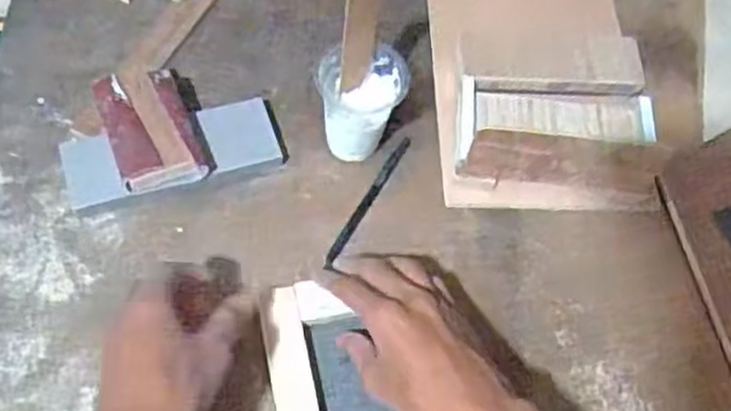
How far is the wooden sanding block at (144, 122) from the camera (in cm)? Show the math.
Edges: (113, 73), (142, 192)
Real size across the view ≈ 9.9 cm
Apparent size = sqrt((142 - 113)^2 + (192 - 73)^2) = 122 px
Focal length ≈ 740 px
Depth = focal length * real size / apparent size = 740 * 9.9 / 122 = 60.0 cm
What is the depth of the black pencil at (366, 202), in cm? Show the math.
Edges: (407, 136), (325, 268)
Real size across the view ≈ 13.0 cm
Apparent size = sqrt((407 - 325)^2 + (268 - 136)^2) = 155 px
Depth = focal length * real size / apparent size = 740 * 13.0 / 155 = 62.1 cm
